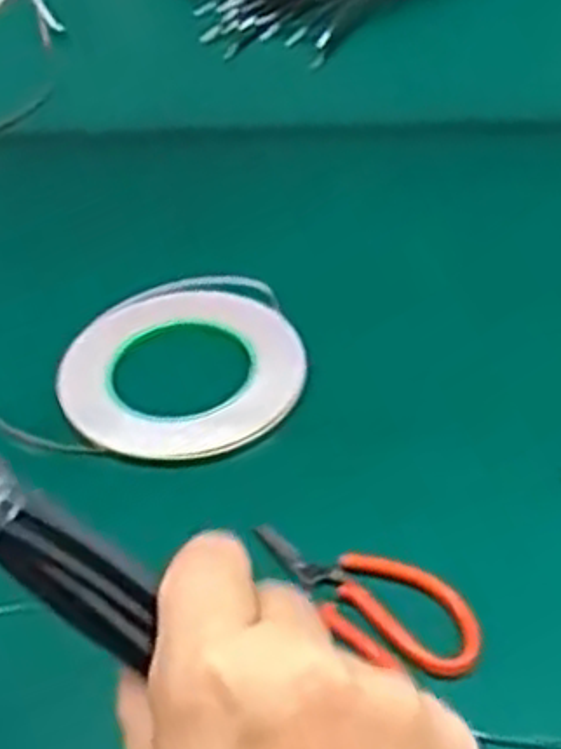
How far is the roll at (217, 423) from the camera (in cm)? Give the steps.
Endpoints: (56, 371), (307, 369)
Actual size ≈ 13.5 cm
Size in pixels = √((307 − 56)² + (371 − 369)²) = 251 px
Focal length ≈ 1110 px
Depth = focal length × actual size ÷ size in pixels = 1110 × 13.5 ÷ 251 = 59.7 cm
